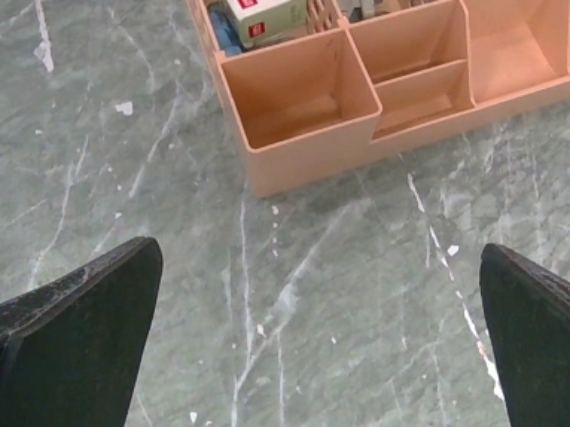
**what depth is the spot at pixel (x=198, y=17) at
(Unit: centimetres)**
38.9 cm.

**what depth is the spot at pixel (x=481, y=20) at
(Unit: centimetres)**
40.0 cm.

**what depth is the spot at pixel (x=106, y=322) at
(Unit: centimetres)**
11.7 cm.

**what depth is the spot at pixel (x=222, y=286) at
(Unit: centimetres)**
39.9 cm.

